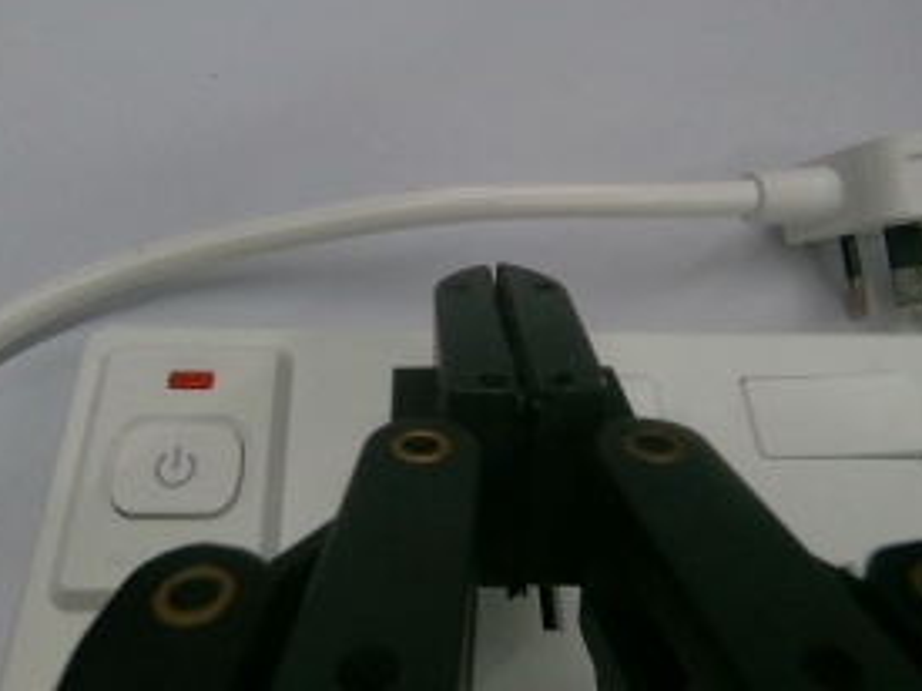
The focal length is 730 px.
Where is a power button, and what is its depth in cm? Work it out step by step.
Location: (179, 457)
Endpoints: (115, 466), (243, 466)
Span in pixels = 243 - 115 = 128 px
Physical span ≈ 1.8 cm
Depth = focal length · physical span / span in pixels = 730 · 1.8 / 128 = 10.3 cm
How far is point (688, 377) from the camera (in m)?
0.12
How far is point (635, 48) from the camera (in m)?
0.20
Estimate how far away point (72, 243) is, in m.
0.15
